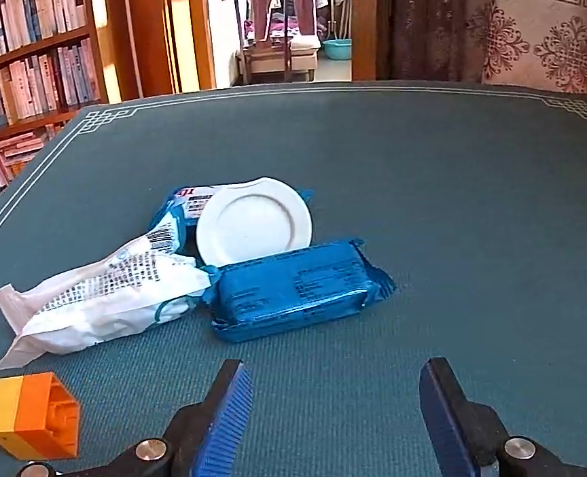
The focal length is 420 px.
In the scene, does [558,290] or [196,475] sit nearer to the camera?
[196,475]

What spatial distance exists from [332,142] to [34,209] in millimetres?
299

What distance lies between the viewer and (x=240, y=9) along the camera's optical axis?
2.704m

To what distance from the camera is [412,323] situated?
0.705 ft

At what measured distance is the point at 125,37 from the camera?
1187 millimetres

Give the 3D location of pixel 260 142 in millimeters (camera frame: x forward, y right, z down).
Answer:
(402, -33, -94)

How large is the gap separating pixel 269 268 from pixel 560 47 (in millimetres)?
640

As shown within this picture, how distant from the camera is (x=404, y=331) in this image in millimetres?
211

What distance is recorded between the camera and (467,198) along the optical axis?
30.5 cm

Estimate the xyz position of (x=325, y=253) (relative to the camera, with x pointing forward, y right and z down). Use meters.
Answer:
(0.234, 0.018, 0.009)

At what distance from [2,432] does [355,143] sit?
0.359 metres

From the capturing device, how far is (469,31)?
2.541 feet

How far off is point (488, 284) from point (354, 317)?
8.6cm

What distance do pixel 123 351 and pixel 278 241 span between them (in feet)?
0.364

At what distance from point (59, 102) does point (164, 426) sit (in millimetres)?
1371

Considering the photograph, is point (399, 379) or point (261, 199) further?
point (261, 199)

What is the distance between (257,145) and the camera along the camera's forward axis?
1.309 ft

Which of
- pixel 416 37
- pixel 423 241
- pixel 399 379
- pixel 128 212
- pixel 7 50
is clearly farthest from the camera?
pixel 7 50

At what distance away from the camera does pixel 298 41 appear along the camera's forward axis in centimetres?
293.6

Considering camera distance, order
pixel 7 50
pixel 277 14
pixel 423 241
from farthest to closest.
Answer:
pixel 277 14, pixel 7 50, pixel 423 241

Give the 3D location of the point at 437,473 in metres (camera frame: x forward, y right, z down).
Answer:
(0.148, 0.059, 0.099)

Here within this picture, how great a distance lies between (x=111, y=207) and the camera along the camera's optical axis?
0.336 m

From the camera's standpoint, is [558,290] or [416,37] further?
[416,37]
